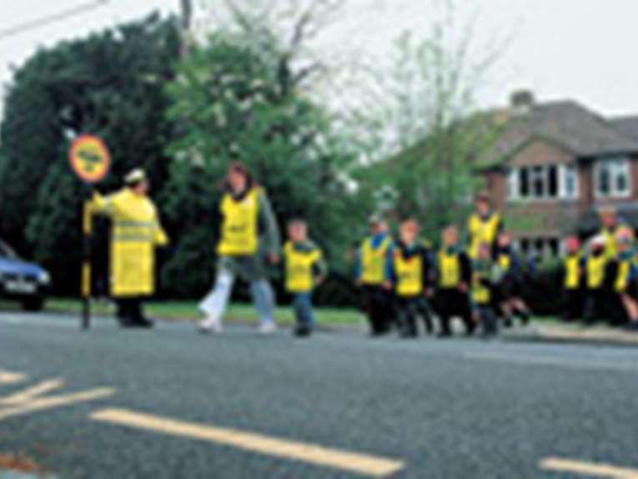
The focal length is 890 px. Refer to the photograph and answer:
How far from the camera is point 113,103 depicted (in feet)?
98.5

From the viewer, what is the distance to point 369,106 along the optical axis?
2534cm

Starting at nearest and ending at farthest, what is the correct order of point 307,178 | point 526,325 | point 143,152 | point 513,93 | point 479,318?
point 479,318 < point 526,325 < point 307,178 < point 143,152 < point 513,93

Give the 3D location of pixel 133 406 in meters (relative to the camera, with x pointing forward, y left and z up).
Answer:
(5.14, 1.08, -0.97)

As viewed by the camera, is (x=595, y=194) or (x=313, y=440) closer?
(x=313, y=440)

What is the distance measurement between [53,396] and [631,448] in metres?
3.42

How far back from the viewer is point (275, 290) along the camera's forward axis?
26.7 metres

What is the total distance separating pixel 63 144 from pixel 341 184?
41.8 feet

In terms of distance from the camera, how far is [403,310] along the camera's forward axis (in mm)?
11938

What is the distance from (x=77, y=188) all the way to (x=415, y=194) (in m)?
12.1

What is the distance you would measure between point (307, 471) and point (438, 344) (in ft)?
19.6

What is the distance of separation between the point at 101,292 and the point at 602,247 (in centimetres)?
1326

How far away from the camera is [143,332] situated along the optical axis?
30.9ft

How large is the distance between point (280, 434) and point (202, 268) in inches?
818

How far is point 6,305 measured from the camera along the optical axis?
2098 cm

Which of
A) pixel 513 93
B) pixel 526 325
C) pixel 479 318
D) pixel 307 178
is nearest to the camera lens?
pixel 479 318

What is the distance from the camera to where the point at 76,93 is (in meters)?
33.1

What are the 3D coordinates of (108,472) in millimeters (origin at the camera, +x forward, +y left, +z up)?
(3832, 908, -1007)

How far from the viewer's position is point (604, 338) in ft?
39.3

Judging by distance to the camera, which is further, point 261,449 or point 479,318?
point 479,318

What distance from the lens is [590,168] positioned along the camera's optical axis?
38.0 m

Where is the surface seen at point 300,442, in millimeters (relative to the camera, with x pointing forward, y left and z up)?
(4234, 88, -969)

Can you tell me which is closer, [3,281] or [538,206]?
[3,281]
